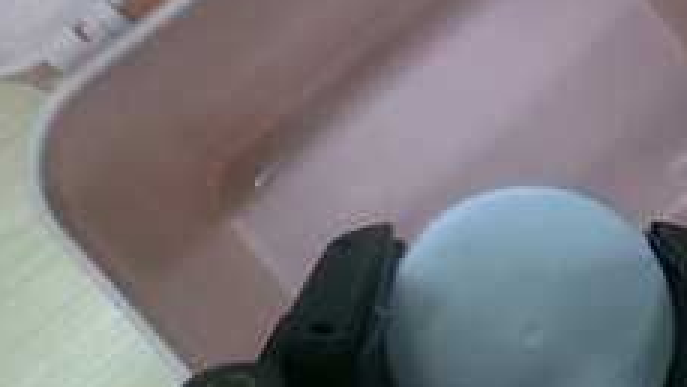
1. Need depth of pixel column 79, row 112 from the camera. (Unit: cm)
17.6
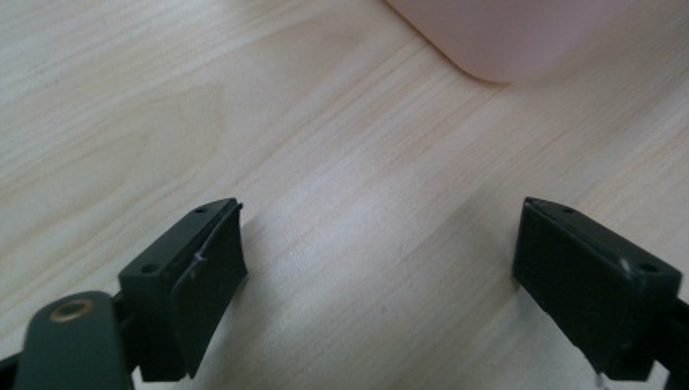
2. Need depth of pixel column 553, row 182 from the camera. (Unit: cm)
11.4
